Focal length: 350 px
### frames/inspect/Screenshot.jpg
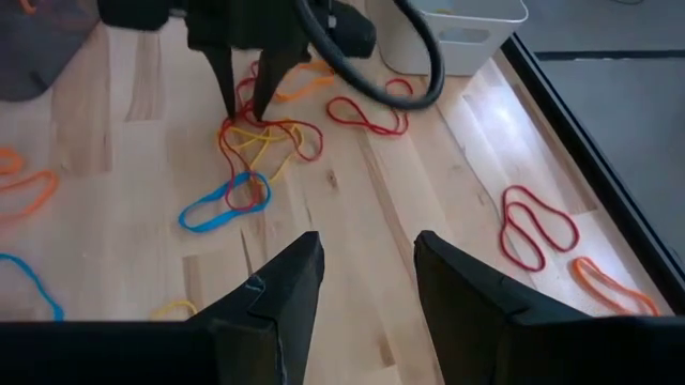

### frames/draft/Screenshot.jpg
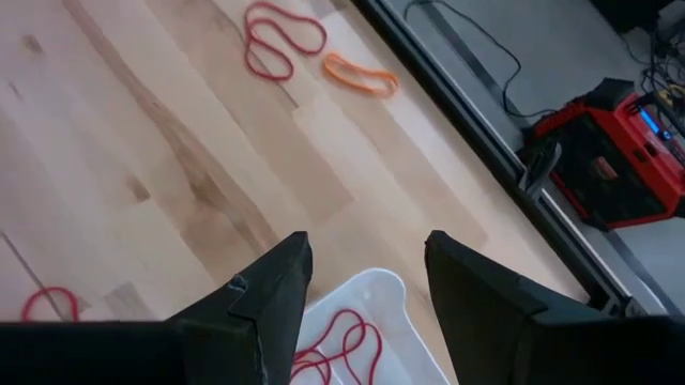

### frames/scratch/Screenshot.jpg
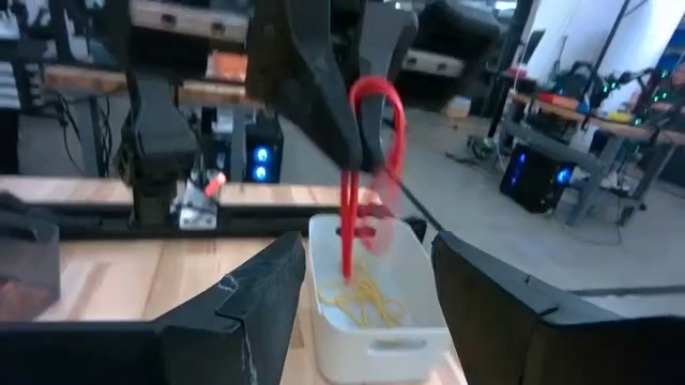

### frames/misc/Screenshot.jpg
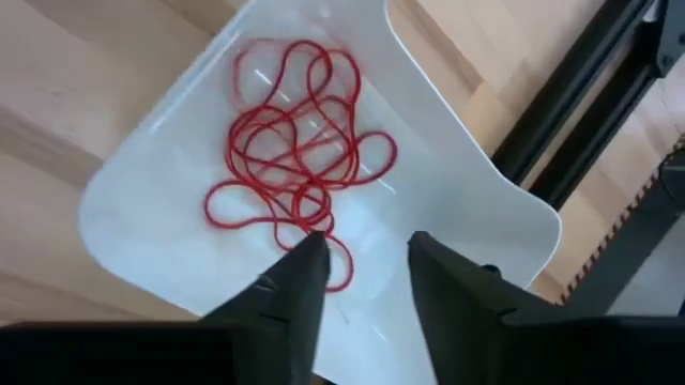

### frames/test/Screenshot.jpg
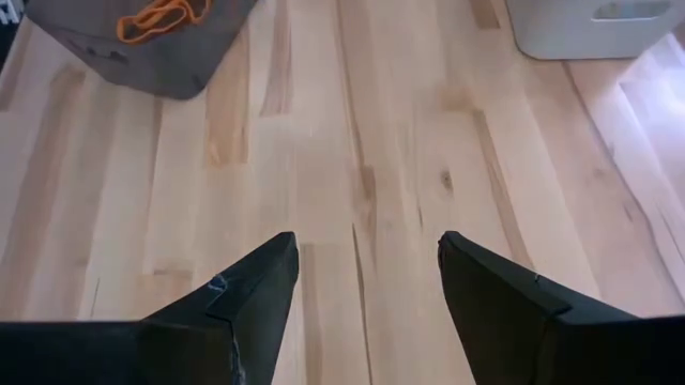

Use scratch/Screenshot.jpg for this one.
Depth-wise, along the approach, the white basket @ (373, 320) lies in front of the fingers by 241mm.
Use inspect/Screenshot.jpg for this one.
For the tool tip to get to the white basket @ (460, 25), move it 105mm to the right, 86mm up and 271mm forward.
